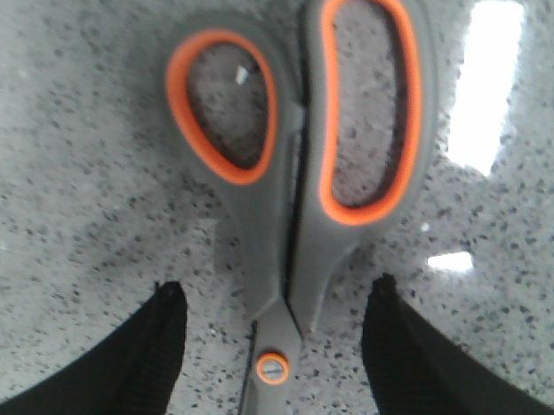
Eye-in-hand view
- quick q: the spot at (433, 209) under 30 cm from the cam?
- yes
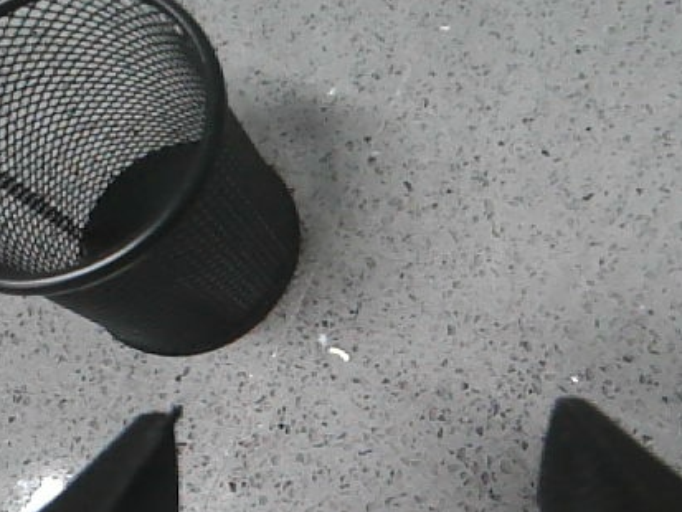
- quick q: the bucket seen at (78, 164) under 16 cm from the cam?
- no
